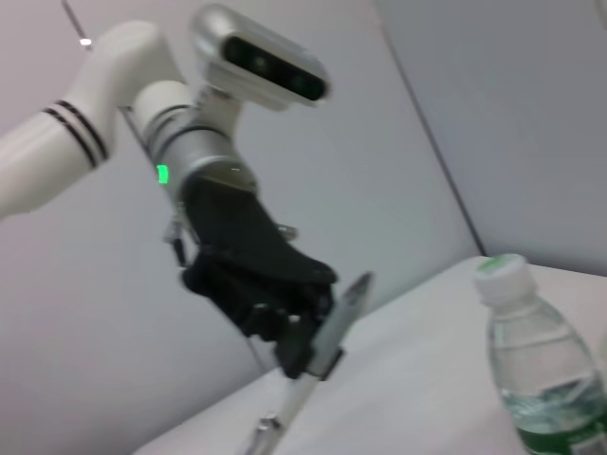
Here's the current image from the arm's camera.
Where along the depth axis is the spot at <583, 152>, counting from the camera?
61.9 centimetres

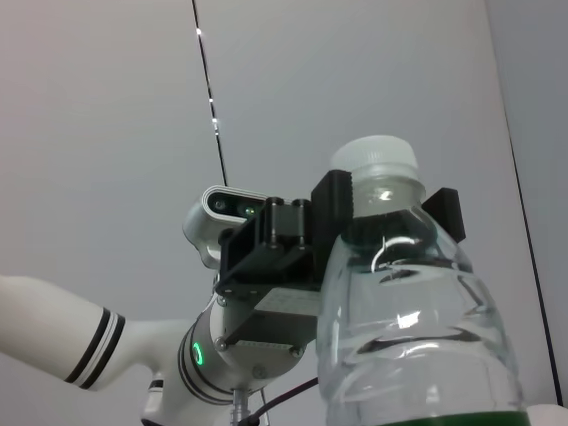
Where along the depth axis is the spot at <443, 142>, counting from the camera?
81.7 centimetres

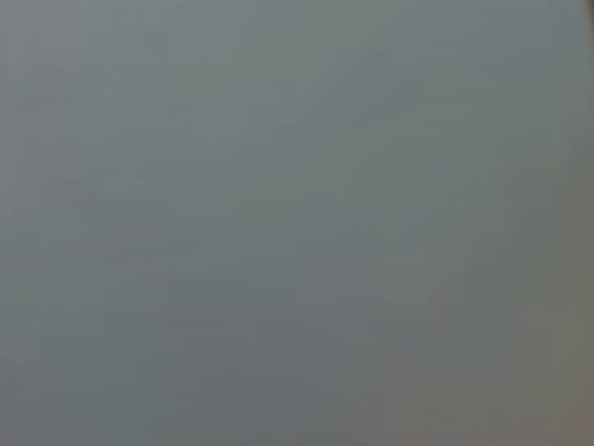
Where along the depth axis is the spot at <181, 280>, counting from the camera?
43.6 centimetres

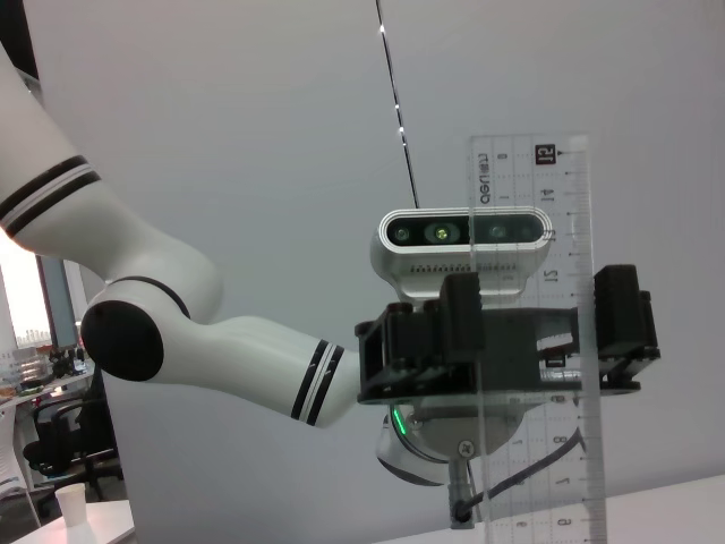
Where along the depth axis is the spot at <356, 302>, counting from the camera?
80.7 centimetres

